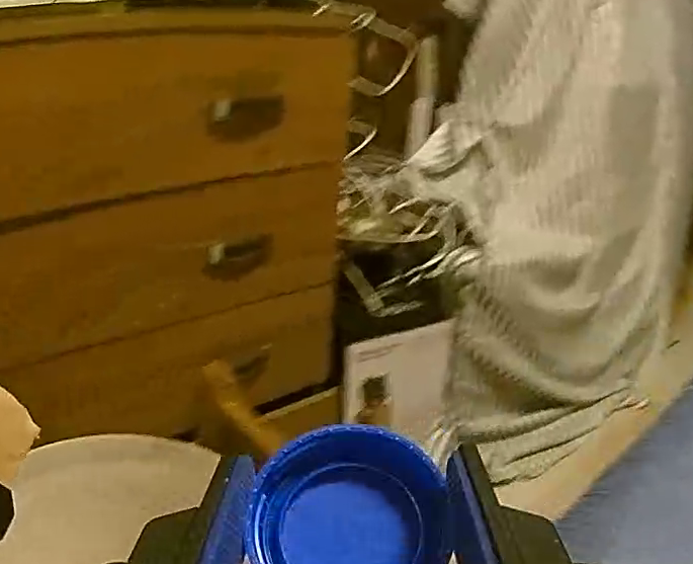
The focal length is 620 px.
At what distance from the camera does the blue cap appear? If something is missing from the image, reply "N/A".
123 millimetres.
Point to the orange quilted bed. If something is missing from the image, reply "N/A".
N/A
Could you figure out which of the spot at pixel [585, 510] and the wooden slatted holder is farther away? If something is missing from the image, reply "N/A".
N/A
